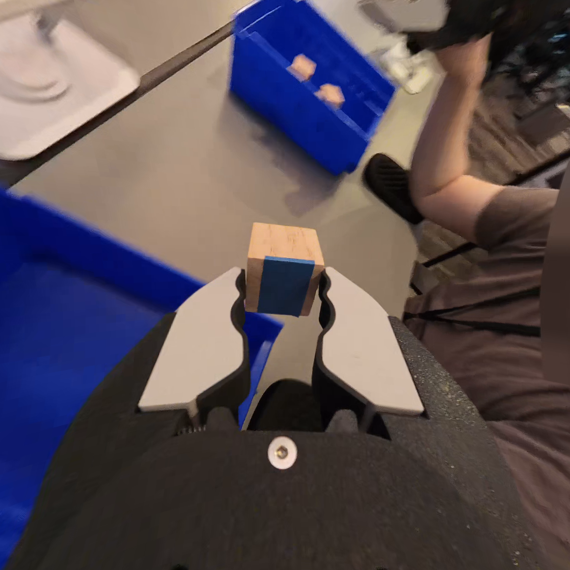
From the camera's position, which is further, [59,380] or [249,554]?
[59,380]

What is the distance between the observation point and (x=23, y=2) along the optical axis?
19.8 centimetres

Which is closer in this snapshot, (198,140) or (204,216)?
(204,216)

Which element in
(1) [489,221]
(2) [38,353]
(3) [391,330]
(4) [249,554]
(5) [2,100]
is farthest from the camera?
(1) [489,221]

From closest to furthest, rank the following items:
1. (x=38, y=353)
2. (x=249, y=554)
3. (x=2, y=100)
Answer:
(x=249, y=554) → (x=38, y=353) → (x=2, y=100)

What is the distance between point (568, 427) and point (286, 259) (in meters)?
0.35

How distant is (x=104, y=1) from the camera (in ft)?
1.29

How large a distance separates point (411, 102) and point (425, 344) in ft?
2.60

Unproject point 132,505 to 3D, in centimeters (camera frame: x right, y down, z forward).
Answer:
(-2.7, 3.9, 4.2)

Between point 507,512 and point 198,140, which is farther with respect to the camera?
point 198,140

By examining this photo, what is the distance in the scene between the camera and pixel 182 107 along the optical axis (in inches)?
15.54

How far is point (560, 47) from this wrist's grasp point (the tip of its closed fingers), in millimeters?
5615

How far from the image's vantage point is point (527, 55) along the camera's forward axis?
3280 mm

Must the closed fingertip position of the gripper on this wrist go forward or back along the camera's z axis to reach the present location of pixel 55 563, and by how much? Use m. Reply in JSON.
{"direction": "back", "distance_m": 0.108}

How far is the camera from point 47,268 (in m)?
0.26

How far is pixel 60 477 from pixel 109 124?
0.44 meters

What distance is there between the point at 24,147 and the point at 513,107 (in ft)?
16.93

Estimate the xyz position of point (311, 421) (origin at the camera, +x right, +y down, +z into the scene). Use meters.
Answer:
(0.035, 0.179, 0.314)

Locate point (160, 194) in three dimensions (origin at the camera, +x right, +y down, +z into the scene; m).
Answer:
(-0.177, -0.128, 0.340)

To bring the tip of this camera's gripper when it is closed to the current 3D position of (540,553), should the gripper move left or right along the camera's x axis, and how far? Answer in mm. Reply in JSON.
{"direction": "right", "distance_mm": 45}

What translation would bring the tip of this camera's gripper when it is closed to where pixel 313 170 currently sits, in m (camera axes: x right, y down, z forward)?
(0.057, -0.220, 0.332)

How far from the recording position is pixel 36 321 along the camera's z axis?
0.812ft

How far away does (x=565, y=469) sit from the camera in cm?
22.2

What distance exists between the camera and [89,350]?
0.845 feet

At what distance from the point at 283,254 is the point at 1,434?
1.020 ft

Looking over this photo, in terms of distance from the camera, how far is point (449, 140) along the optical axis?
1.427ft

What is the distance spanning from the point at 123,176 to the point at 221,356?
14.33 inches
